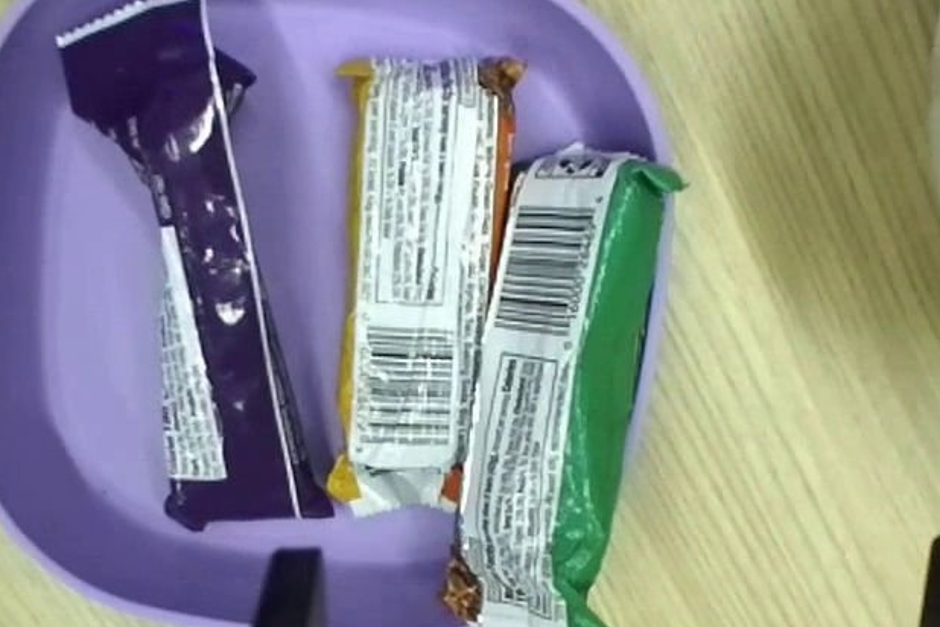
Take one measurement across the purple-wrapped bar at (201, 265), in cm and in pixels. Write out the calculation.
Physical size ≈ 13.8 cm
Edges: (139, 1), (262, 519)
Size in the image = √((262 - 139)² + (519 - 1)²) = 532 px
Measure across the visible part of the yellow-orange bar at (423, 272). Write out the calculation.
Physical size ≈ 11.9 cm
Edges: (418, 504), (429, 61)
Size in the image = √((429 - 418)² + (504 - 61)²) = 443 px
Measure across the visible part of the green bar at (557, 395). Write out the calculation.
Physical size ≈ 4.1 cm
Edges: (476, 384), (633, 407)
Size in the image = √((633 - 476)² + (407 - 384)²) = 159 px
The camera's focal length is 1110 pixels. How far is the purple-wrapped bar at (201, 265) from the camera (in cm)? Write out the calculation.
Depth = focal length · physical size / size in the image = 1110 · 13.8 / 532 = 28.8 cm
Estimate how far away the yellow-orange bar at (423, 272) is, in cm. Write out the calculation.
Depth = focal length · physical size / size in the image = 1110 · 11.9 / 443 = 29.8 cm
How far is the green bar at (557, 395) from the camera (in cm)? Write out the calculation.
Depth = focal length · physical size / size in the image = 1110 · 4.1 / 159 = 28.6 cm
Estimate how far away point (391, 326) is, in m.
0.290
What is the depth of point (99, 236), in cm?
31.4
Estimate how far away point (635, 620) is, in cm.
34.5
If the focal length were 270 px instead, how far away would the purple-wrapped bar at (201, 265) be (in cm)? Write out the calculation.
Depth = focal length · physical size / size in the image = 270 · 13.8 / 532 = 7.0 cm
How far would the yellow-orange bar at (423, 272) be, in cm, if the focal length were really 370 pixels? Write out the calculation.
Depth = focal length · physical size / size in the image = 370 · 11.9 / 443 = 9.9 cm
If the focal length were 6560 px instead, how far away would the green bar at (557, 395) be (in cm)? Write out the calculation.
Depth = focal length · physical size / size in the image = 6560 · 4.1 / 159 = 169.2 cm
